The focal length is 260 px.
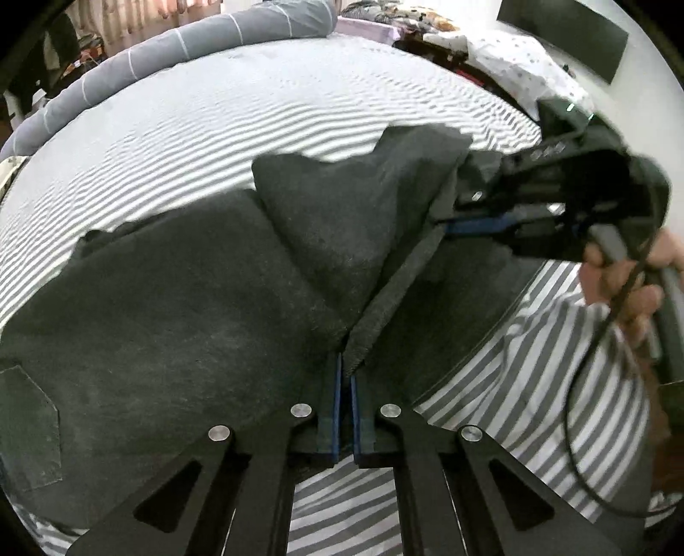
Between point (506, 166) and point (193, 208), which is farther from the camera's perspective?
point (193, 208)

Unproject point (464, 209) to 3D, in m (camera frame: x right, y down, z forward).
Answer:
(0.092, -0.060, 0.176)

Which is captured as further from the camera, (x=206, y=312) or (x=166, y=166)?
(x=166, y=166)

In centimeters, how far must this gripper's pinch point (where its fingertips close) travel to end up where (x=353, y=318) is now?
3.4

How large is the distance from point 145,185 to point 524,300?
0.385 metres

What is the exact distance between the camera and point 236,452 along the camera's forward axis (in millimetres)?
63

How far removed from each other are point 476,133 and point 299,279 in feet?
1.255

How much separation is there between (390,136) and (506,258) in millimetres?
166

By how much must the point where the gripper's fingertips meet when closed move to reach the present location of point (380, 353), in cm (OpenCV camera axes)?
(2.4, 0.4, 2.7)

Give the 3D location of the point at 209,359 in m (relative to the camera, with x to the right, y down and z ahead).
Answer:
(-0.078, 0.041, 0.139)

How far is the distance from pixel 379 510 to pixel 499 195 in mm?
216

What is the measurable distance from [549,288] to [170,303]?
318 mm

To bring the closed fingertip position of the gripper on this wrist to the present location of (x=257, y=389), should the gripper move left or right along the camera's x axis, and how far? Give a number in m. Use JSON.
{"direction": "left", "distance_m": 0.047}

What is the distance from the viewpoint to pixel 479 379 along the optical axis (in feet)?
0.497

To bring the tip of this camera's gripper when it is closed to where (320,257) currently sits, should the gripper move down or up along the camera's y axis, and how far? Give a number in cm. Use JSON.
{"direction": "up", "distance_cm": 5.5}

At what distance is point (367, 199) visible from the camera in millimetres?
193

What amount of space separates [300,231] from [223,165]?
13.7 centimetres

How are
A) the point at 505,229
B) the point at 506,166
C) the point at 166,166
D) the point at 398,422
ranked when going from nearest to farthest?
the point at 398,422 → the point at 506,166 → the point at 505,229 → the point at 166,166

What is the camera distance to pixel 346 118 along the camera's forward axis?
289 mm

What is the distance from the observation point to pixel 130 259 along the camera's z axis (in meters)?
0.157

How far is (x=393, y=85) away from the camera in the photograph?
1.292 ft

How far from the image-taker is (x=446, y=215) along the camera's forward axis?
0.179m

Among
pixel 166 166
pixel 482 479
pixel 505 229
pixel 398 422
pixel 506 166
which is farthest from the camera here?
pixel 166 166

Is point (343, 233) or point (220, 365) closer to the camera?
point (220, 365)

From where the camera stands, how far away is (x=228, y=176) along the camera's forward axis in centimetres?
21.8

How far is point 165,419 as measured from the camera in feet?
0.384

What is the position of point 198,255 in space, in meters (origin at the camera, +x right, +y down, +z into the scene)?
(-0.101, -0.024, 0.165)
